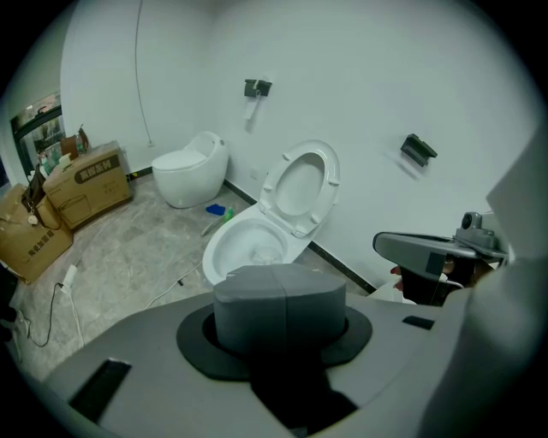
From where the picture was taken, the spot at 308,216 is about 61 centimetres away.
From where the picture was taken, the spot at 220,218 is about 106 centimetres away.
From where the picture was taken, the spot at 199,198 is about 108 centimetres away.
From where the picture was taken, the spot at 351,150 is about 65 centimetres away.
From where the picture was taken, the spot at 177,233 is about 86 centimetres away.
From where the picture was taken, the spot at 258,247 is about 79 centimetres away.
